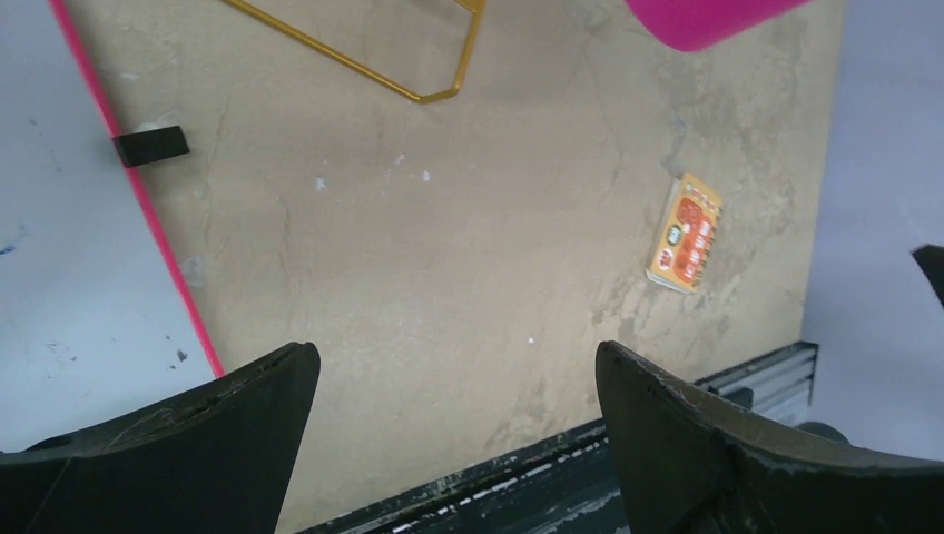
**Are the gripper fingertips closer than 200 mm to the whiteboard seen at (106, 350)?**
yes

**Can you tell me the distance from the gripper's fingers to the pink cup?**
roughly 134 mm

